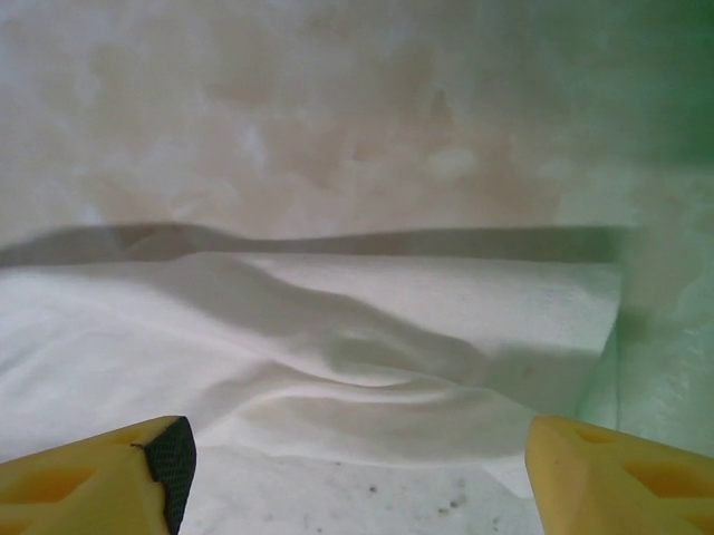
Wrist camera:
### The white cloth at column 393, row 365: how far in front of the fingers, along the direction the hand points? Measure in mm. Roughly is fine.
About 78 millimetres along the axis.

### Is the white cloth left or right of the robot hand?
My answer: right.

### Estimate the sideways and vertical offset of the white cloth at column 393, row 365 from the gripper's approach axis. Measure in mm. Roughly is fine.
Move the gripper 15 millimetres right and 41 millimetres down.

